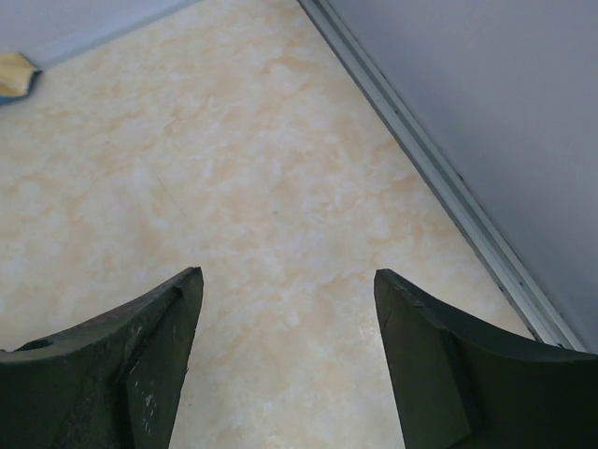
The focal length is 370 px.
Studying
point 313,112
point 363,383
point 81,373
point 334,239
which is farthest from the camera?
point 313,112

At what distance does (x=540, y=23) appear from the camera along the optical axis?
0.266m

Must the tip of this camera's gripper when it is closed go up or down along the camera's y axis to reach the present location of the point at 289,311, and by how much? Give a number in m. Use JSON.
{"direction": "down", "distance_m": 0.068}

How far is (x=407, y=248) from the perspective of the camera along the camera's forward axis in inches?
15.79

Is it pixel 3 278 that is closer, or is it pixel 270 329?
pixel 270 329

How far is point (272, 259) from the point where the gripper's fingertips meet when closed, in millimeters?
258

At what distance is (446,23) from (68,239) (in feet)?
1.541

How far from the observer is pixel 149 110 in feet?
1.555

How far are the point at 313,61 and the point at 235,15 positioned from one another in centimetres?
14.0

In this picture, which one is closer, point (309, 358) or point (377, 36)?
point (309, 358)

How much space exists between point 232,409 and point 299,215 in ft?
0.699

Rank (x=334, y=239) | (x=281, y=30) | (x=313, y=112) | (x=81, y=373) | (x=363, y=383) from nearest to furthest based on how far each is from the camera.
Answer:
(x=81, y=373) < (x=363, y=383) < (x=334, y=239) < (x=313, y=112) < (x=281, y=30)

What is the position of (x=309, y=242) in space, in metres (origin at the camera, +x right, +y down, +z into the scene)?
(0.012, 0.017, 0.409)

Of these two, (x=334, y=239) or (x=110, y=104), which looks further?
(x=110, y=104)

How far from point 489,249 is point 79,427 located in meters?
0.412

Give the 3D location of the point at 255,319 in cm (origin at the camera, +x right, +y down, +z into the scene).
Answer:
(-4.6, 9.7, 38.7)

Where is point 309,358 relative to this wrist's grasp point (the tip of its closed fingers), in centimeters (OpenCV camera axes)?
(1.5, 11.3, 22.3)

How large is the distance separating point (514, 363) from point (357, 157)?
39.5 centimetres

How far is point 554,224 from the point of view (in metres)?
0.345

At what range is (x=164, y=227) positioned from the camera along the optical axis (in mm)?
423

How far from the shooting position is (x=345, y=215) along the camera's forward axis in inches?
16.40

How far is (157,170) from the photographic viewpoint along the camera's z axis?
44.6 centimetres

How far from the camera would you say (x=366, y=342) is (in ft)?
1.226

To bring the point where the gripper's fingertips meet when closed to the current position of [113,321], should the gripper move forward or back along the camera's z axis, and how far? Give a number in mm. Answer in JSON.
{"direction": "back", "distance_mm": 58}

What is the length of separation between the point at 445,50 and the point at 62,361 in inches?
16.34

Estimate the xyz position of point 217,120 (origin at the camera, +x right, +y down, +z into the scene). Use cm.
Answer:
(-10.4, -13.6, 46.4)

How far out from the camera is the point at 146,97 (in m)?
0.481
